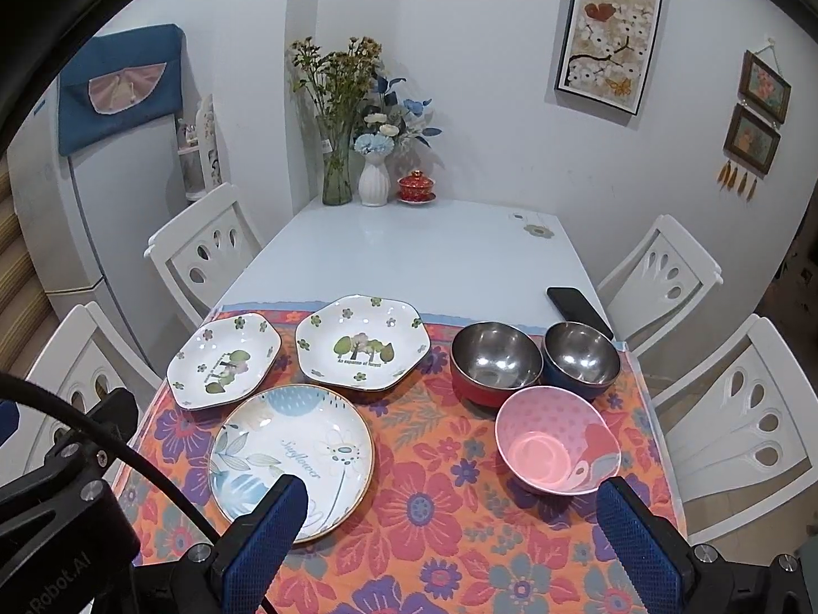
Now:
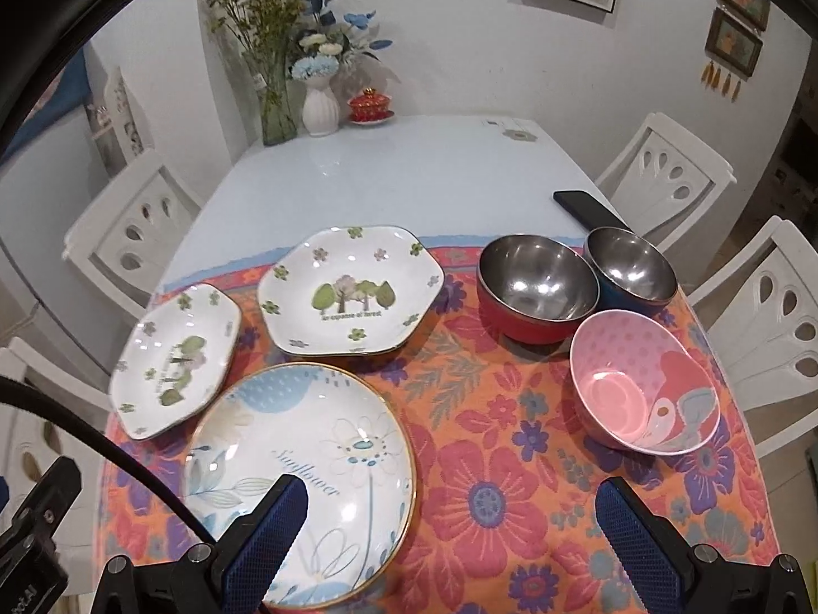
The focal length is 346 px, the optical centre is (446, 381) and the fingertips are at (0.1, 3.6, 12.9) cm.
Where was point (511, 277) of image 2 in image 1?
[477, 353]
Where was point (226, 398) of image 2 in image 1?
[257, 397]
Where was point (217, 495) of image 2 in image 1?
[234, 460]
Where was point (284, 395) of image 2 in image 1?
[299, 406]
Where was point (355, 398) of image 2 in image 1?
[346, 417]
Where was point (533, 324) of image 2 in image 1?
[482, 389]
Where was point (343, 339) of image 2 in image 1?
[350, 378]
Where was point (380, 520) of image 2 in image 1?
[342, 500]
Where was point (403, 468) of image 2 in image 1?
[365, 468]
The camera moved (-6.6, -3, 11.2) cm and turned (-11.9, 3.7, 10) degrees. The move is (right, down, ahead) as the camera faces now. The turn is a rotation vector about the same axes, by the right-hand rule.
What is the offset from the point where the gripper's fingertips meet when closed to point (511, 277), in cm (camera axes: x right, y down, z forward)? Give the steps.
Same point in image 1: (477, 353)
Lens distortion: small
Without the rotation = (477, 353) rotated by (11.9, -3.7, -10) degrees = (443, 276)
Disparity in x = 443 - 511 = -68 px
Pixels from centre = 443 - 446 = -3 px
Depth = (focal length * move right - pixels from centre * move ahead) / disparity = (346 * (-6.6) - (-3) * 11.2) / (-68) = (-2283.6 - (-33.6)) / (-68) = -2250 / (-68) = 33.1 cm
Right of the camera ≈ 6.5 cm
Down from the camera ≈ -10.4 cm
Offset = (right, down, depth) - fingertips = (6.5, -10.4, 33.1) - (0.1, 3.6, 12.9) = (6.4, -14.0, 20.2) cm
Between the fingers? no
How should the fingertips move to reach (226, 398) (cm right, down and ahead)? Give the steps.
Same point in image 1: (257, 397)
Lens distortion: too large to triangulate
Depth by eye ≈ 25.8 cm
Right of the camera ≈ -19.3 cm
Down from the camera ≈ 1.5 cm
Offset = (right, down, depth) - fingertips = (-19.3, 1.5, 25.8) - (0.1, 3.6, 12.9) = (-19.4, -2.1, 12.9) cm
Between the fingers? no
